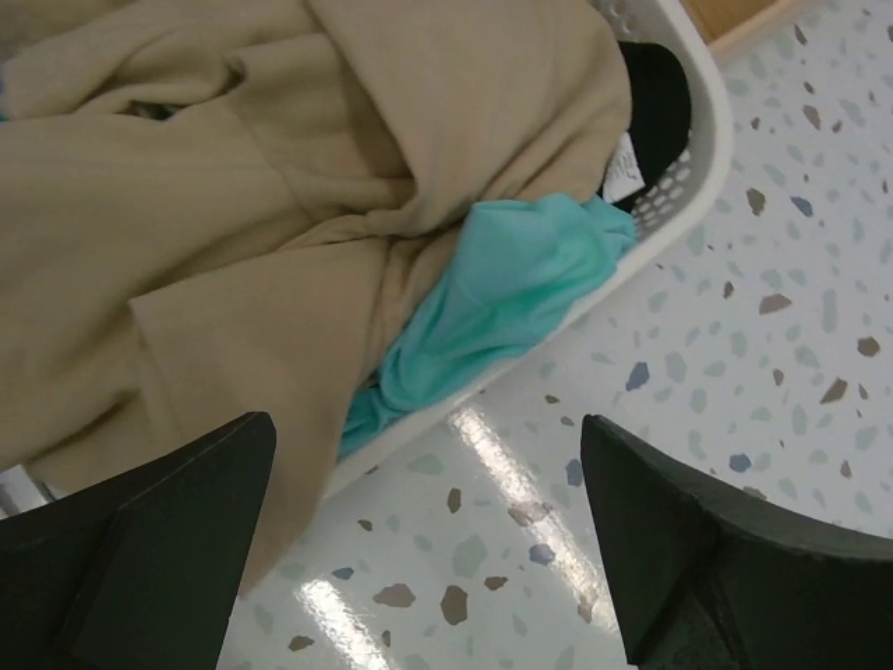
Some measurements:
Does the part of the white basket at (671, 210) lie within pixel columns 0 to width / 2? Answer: no
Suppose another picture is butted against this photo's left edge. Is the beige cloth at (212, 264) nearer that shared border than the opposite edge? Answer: yes
